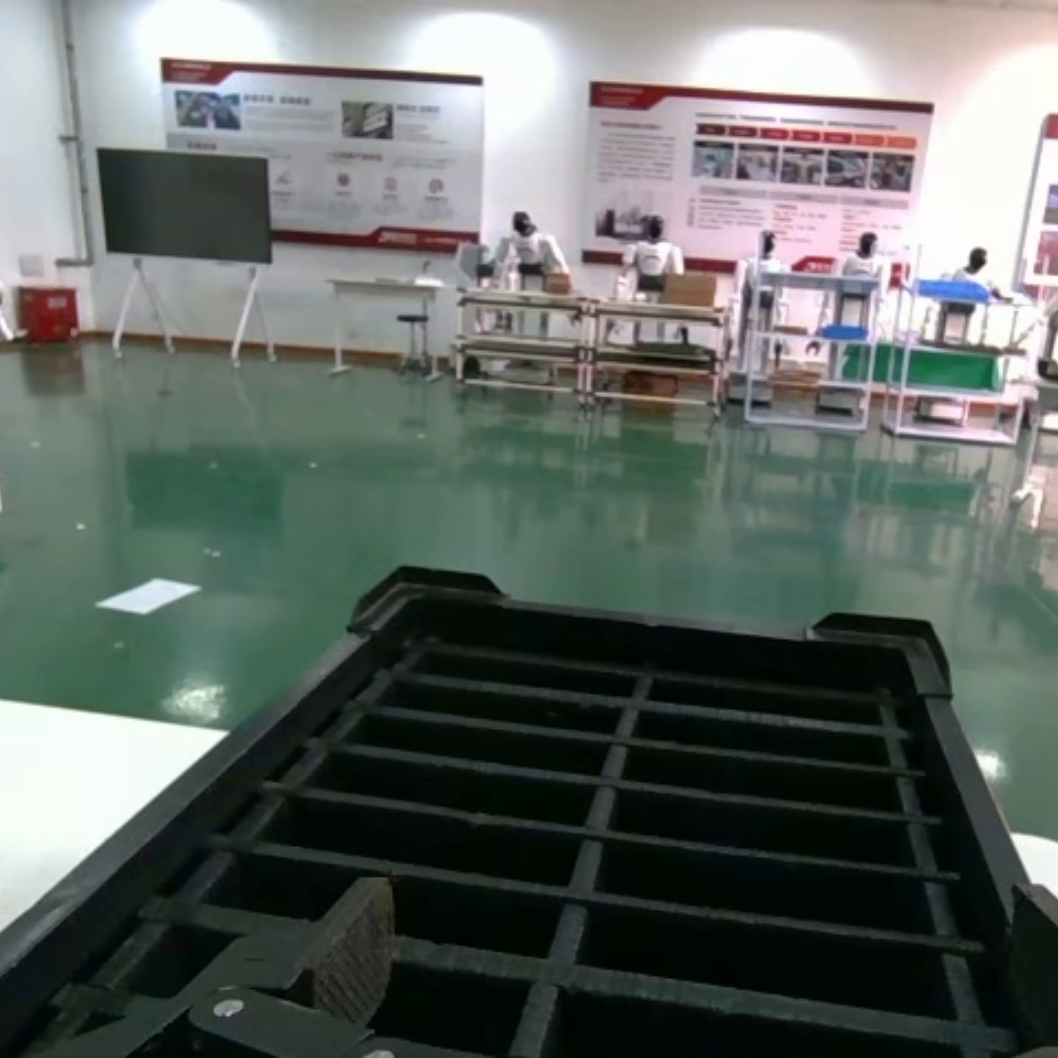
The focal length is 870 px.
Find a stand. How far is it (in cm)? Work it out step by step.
Position in the image: (179, 208)
Edge pixels: (106, 253), (272, 253)
Span in pixels = 272 - 106 = 166 px
Physical span ≈ 127.4 cm
Distance from the camera = focal length · physical span / span in pixels = 870 · 127.4 / 166 = 667.7 cm
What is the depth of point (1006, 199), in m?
6.167
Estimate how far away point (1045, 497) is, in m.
4.683
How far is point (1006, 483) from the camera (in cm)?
490.0
